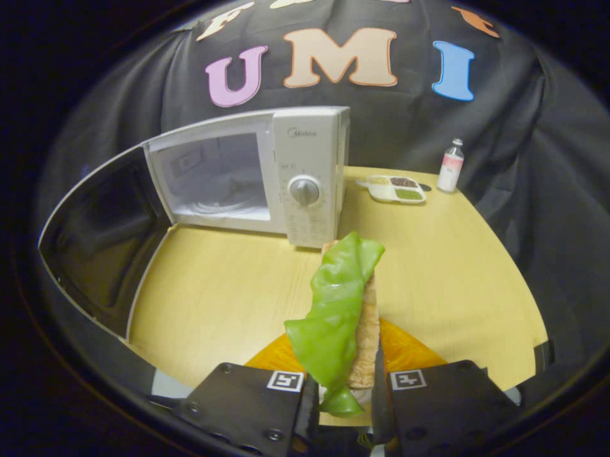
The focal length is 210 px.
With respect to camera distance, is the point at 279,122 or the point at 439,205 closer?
the point at 279,122

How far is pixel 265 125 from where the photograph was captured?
26.4 cm

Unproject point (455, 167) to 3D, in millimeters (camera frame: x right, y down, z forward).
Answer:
(435, -215, 456)

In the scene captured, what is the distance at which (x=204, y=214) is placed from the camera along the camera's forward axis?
441 millimetres

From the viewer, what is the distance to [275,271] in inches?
13.85

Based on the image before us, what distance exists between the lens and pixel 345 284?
10.1 cm

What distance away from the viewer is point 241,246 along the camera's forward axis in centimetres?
41.1

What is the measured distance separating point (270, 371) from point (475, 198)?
38.84 inches

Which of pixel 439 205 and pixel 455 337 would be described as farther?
pixel 439 205

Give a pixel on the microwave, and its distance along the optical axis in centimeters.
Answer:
(253,174), 36.4 centimeters

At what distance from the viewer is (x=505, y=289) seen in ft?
0.766

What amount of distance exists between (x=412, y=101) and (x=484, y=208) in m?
0.634

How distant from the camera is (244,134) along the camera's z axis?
29.1cm

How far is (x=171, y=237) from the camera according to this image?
1.507 ft

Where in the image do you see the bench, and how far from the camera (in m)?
(222, 298), 0.312 m

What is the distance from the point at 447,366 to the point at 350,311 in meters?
0.059

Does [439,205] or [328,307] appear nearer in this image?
[328,307]

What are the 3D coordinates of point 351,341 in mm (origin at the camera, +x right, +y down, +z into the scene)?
(19, 59, 79)

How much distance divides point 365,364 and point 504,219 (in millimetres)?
1034
